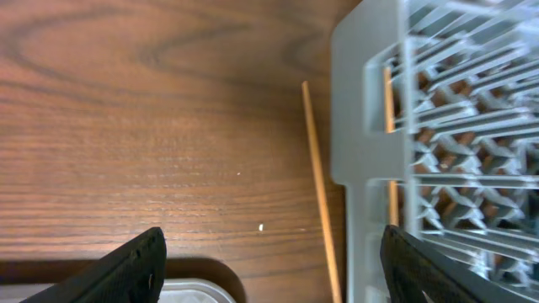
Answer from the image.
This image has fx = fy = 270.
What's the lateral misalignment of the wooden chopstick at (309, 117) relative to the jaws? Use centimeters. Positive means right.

4.1

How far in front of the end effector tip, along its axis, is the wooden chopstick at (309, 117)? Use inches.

7.4

